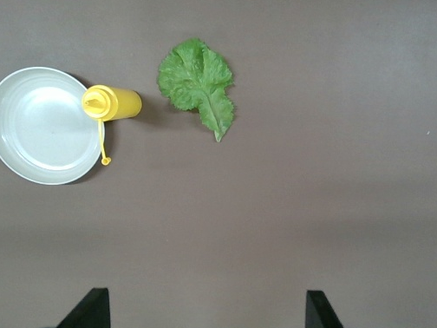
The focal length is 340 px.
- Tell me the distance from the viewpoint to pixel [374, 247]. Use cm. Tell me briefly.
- 62.5 centimeters from the camera.
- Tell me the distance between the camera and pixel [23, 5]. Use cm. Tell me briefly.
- Roughly 57.9 centimeters.
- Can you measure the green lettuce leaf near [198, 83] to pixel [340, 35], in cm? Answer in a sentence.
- That's roughly 25.2 centimeters.
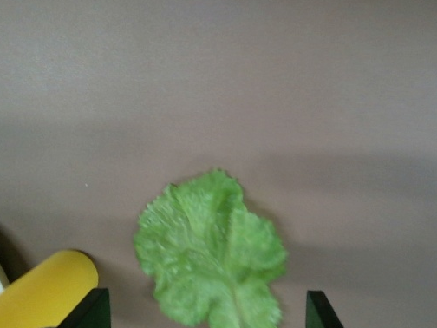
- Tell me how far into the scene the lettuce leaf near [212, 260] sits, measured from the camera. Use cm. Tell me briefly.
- Roughly 27.7 centimeters from the viewpoint.
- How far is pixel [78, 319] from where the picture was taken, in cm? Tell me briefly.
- Close to 12.2 centimeters.
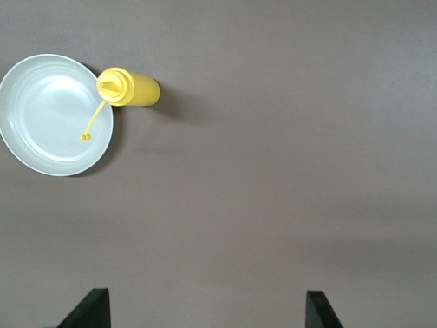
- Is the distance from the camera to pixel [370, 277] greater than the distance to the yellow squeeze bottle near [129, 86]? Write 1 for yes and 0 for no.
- 1
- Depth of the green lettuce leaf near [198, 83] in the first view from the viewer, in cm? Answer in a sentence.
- It's about 57.3 centimeters away.
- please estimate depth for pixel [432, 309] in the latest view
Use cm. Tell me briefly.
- About 58.3 centimeters.
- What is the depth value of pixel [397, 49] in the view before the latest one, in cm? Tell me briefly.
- 25.2 centimeters from the camera.
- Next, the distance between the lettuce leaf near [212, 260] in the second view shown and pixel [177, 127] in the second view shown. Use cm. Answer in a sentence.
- It's about 11.3 centimeters.
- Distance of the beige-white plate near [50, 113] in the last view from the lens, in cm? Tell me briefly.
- 59.1 centimeters or so.
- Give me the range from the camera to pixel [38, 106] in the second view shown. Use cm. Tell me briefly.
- Maybe 28.6 centimeters.
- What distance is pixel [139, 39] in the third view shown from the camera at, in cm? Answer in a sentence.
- It's roughly 55.8 centimeters from the lens.
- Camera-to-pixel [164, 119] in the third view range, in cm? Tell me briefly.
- Maybe 57.6 centimeters.
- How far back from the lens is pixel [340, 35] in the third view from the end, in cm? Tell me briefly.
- Approximately 55.8 centimeters.
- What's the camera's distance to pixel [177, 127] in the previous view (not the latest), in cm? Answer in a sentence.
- I'd estimate 27.7 centimeters.
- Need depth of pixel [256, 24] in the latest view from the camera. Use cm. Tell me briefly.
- Roughly 53.5 centimeters from the viewpoint.
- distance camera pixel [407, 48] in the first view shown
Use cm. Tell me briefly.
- Roughly 55.6 centimeters from the viewpoint.
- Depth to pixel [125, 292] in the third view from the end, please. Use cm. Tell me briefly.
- 67.2 centimeters or so.
